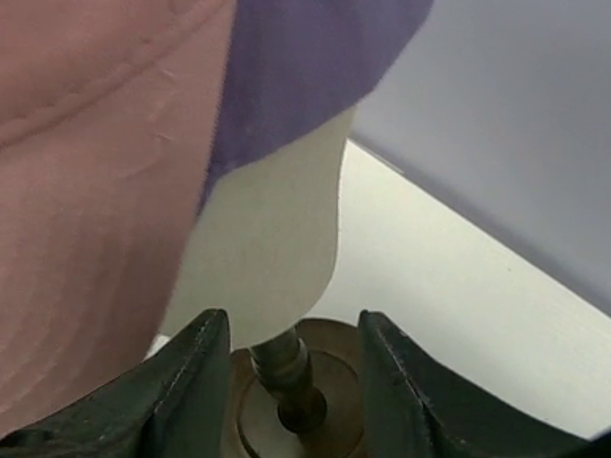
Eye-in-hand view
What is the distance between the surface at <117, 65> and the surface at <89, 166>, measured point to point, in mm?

about 23 millimeters

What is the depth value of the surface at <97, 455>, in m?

about 0.062 meters

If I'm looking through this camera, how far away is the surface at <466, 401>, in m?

about 0.087 meters

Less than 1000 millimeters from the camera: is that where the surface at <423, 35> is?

yes

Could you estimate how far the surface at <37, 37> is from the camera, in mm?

about 115 millimeters

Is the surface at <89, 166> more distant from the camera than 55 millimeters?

yes

